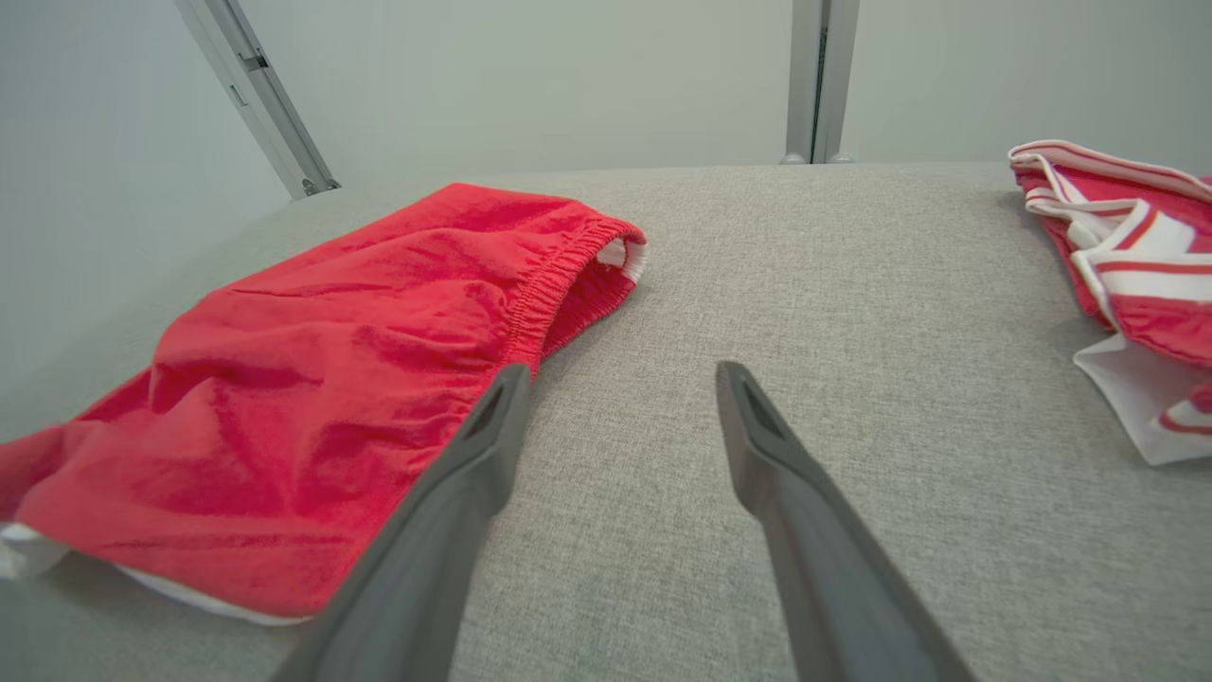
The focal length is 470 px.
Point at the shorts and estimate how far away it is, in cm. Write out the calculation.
Location: (331, 380)
Endpoints: (112, 562), (598, 211)
Size in pixels = √((598 − 112)² + (562 − 211)²) = 599 px
Real size ≈ 22.9 cm
Depth = focal length × real size ÷ size in pixels = 470 × 22.9 ÷ 599 = 18.0 cm
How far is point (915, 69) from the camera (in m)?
0.573
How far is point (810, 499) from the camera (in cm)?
7.2
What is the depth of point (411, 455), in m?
0.168
